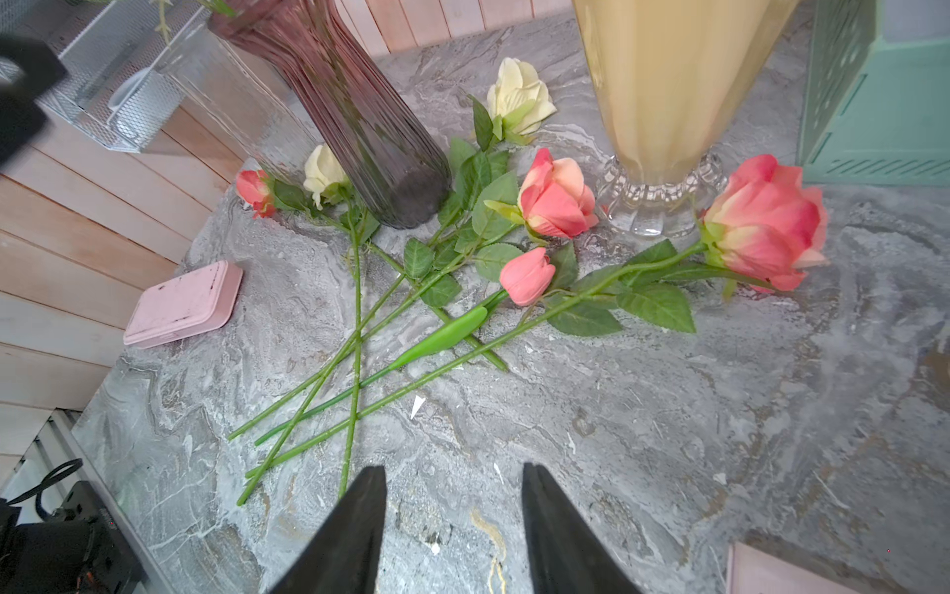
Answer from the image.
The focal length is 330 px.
In which direction, right or left, would the marble travel across the frame if it were brought toward the middle? Answer: left
If something struck the marble on its left as seen in the photo, would the marble move toward the edge or the middle of the frame? Answer: the edge
